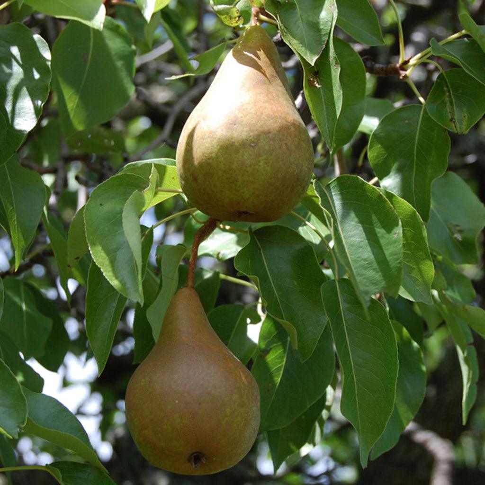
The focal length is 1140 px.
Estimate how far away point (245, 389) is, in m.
0.598
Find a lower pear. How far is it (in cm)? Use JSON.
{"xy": [191, 397], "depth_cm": 57.7}
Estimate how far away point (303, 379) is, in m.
0.708
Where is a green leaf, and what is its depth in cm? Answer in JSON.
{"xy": [362, 360], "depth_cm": 60.8}
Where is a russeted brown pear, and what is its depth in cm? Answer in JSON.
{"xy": [246, 139], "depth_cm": 57.2}
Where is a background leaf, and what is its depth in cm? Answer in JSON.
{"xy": [286, 282], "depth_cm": 64.4}
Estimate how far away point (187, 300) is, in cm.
63.9
